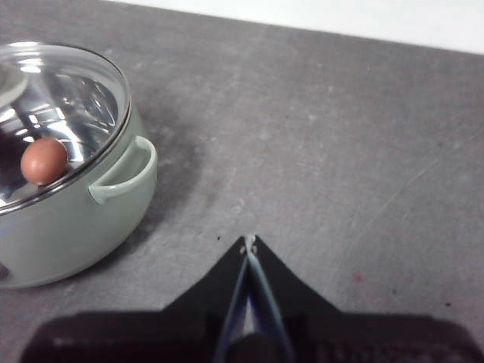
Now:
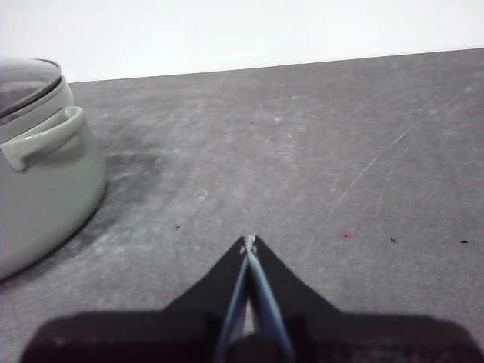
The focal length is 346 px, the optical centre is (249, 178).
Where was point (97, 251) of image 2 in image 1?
[152, 251]
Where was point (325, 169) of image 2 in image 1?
[350, 198]
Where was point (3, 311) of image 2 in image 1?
[80, 299]
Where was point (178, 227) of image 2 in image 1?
[219, 238]
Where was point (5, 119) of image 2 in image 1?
[93, 164]
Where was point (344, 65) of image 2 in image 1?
[385, 49]
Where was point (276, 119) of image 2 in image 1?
[311, 117]
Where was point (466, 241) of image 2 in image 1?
[448, 305]
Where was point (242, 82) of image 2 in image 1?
[279, 49]
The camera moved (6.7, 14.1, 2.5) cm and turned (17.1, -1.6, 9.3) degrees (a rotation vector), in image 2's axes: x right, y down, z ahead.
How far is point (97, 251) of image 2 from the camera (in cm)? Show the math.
Match in image 1: (152, 251)
Lens distortion: small
Without the rotation = (152, 251) rotated by (-17.1, 1.6, -9.3) degrees = (175, 385)
Disparity in y = 385 - 251 = 134 px
Pixels from centre = 385 - 178 = 207 px
Depth = (focal length * move down - pixels from centre * move ahead) / disparity = (346 * 14.1 - 207 * 2.5) / 134 = (4878.6 - 517.5) / 134 = 4361.1 / 134 = 32.5 cm
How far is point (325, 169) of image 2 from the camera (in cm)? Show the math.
Match in image 1: (350, 198)
Lens distortion: small
Without the rotation = (350, 198) rotated by (-17.1, 1.6, -9.3) degrees = (378, 288)
Disparity in y = 288 - 169 = 119 px
Pixels from centre = 288 - 178 = 110 px
Depth = (focal length * move down - pixels from centre * move ahead) / disparity = (346 * 14.1 - 110 * 2.5) / 119 = (4878.6 - 275) / 119 = 4603.6 / 119 = 38.7 cm
